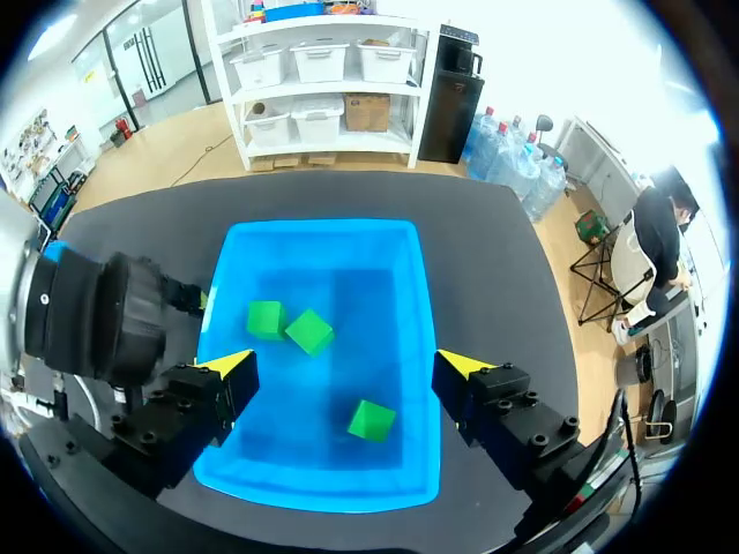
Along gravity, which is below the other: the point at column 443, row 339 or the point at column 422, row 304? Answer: The point at column 443, row 339
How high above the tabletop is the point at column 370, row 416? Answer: 3.8 cm
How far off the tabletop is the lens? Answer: 23.3 cm
